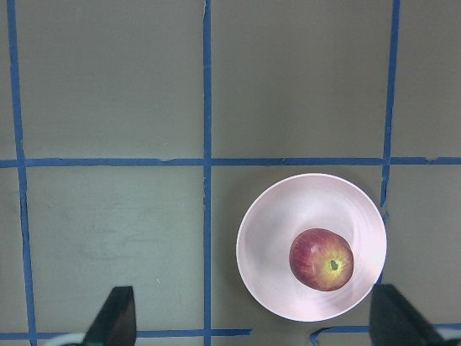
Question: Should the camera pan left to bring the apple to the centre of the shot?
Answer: no

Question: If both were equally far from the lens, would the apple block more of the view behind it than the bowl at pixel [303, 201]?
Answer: no

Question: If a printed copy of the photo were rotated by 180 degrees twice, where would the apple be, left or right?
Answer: right

